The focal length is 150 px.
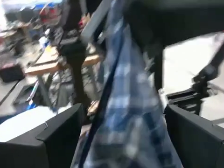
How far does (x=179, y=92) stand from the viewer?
81.5 cm

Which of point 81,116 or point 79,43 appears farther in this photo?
point 79,43

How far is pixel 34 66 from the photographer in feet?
5.717

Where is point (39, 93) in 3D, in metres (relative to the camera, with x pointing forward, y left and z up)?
(1.865, 0.900, -0.125)

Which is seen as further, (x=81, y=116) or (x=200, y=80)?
(x=200, y=80)

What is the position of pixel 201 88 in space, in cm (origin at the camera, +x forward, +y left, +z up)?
(75.6, -45.0, -2.5)

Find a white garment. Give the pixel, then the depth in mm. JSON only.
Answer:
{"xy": [12, 123], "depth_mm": 503}

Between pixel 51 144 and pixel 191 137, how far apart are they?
2.60 inches

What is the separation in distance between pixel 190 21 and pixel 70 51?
39.9 cm

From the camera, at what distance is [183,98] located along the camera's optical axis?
763 millimetres

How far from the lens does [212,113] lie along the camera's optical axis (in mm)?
1901

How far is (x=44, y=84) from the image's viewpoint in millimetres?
1777

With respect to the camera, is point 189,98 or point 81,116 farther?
point 189,98

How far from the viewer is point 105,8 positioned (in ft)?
0.306

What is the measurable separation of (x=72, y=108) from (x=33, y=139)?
0.113ft

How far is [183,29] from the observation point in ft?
0.347

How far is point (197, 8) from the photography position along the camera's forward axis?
0.095m
